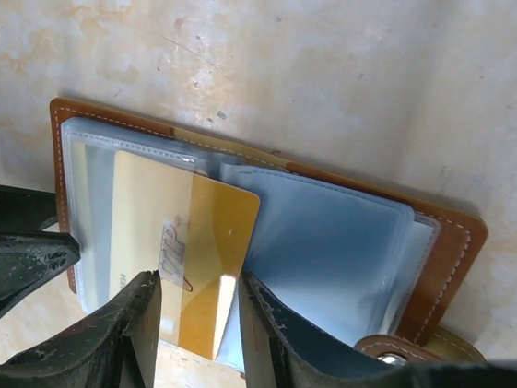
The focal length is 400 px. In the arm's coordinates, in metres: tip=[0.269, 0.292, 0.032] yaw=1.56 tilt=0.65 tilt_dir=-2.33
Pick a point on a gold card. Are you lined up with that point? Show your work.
Gold card: at (185, 249)
Where the gripper would land, going straight down: (202, 273)
Error right in the image ≈ -0.007 m
Error up in the image ≈ 0.009 m
Image right, in the arm's axes = (cos(yaw), sin(yaw)) = (cos(1.56), sin(1.56)) = (0.011, 1.000)
Image up, in the arm's axes = (-sin(yaw), cos(yaw)) = (-1.000, 0.011)
Move = error right × image right + error up × image up = -0.007 × (0.011, 1.000) + 0.009 × (-1.000, 0.011) = (-0.009, -0.007) m
New position = tip + move = (0.269, 0.292) + (-0.009, -0.007) = (0.260, 0.285) m
Distance to move = √((-0.009)² + (-0.007)²) = 0.011 m
Lined up (within 0.02 m)? 0.011 < 0.02, so yes
